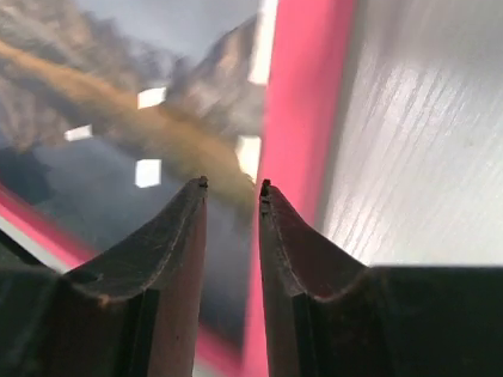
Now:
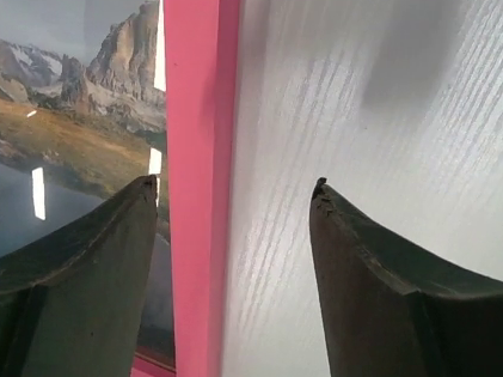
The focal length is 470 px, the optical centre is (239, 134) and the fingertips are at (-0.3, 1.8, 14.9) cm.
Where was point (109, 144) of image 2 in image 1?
[208, 140]
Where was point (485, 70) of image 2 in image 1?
out of view
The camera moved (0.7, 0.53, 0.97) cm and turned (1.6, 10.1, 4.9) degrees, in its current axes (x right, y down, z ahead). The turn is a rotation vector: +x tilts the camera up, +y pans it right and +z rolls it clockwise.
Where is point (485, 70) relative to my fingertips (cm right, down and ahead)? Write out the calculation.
In image 1: out of view, so can't triangulate
Depth ≈ 14.3 cm
Right of the camera = (x − centre x) × depth ÷ focal length = (485 − 239) × 14.3 ÷ 470 = 7.5 cm
Down from the camera = (y − centre y) × depth ÷ focal length = (70 − 134) × 14.3 ÷ 470 = -1.9 cm
From the fingertips = (right, down, depth) − fingertips = (7.5, -1.9, 14.3) − (-0.3, 1.8, 14.9) = (7.8, -3.7, -0.6) cm
Between the fingers? no
